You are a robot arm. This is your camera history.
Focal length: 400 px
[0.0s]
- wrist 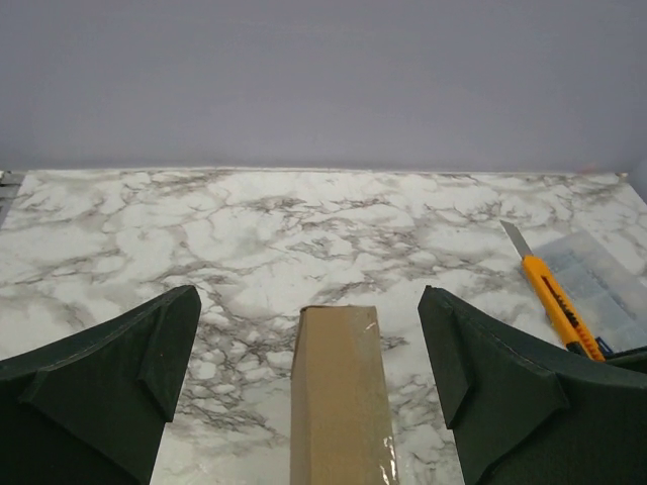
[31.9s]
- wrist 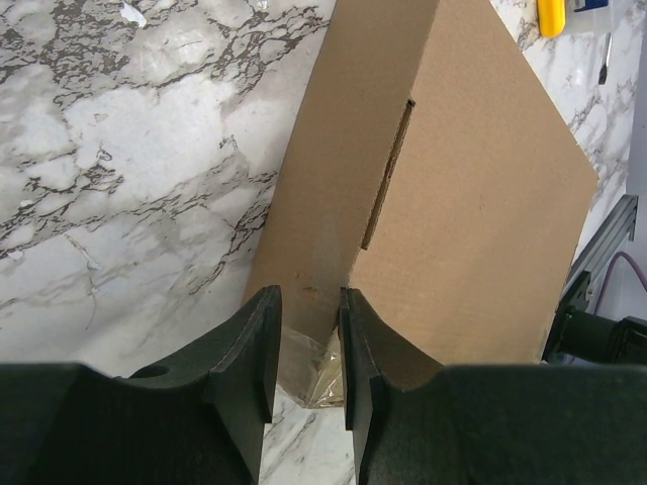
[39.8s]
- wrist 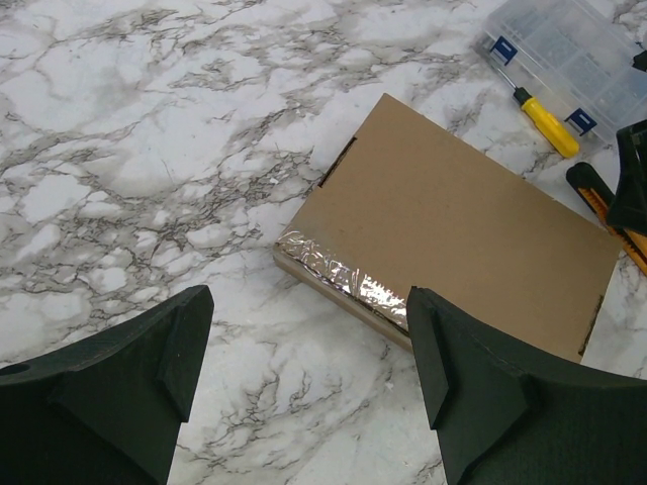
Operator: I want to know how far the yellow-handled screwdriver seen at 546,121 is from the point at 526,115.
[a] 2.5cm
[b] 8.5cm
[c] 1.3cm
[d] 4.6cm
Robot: [a]
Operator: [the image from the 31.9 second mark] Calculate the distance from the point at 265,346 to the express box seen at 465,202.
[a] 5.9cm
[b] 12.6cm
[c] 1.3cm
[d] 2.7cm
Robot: [b]
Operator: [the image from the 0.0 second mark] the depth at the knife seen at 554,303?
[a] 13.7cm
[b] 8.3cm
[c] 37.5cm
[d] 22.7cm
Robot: [c]
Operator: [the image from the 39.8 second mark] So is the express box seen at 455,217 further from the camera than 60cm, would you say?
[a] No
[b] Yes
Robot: [a]
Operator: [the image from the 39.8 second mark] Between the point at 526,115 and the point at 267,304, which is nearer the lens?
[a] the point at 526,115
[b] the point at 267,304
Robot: [b]
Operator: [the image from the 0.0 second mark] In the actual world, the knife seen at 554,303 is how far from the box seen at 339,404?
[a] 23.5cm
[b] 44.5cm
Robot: [a]
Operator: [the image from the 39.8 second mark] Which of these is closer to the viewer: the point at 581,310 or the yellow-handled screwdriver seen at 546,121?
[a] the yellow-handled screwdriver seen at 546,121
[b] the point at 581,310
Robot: [b]
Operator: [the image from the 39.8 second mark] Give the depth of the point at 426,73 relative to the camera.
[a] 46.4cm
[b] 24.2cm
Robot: [a]
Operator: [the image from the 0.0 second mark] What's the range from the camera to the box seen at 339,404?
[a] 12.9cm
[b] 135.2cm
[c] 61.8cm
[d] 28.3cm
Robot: [d]
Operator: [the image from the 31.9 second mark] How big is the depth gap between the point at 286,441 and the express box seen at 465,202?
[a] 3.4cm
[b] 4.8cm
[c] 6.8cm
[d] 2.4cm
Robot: [b]
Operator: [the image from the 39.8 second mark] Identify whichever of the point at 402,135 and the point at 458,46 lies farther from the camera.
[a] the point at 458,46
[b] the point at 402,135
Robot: [a]
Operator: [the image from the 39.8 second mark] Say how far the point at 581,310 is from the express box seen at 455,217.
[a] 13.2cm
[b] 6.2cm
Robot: [a]
